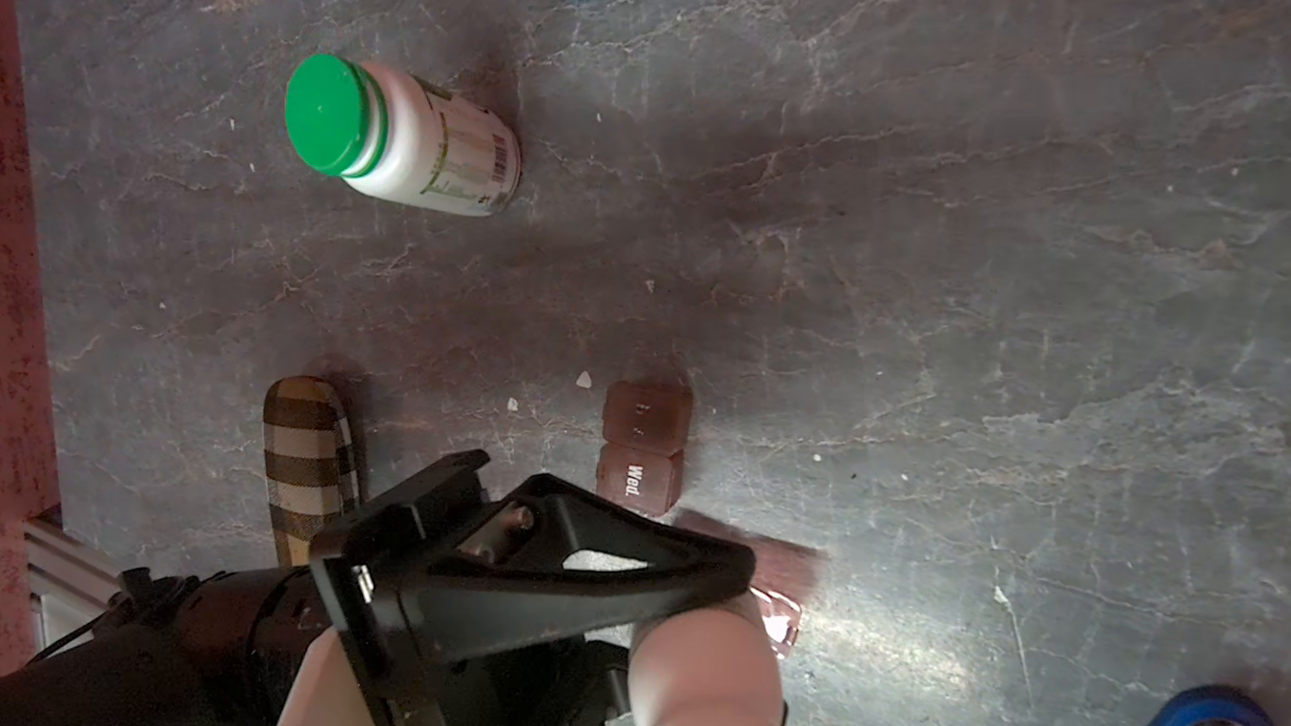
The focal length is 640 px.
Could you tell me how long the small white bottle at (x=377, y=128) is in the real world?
10.8 cm

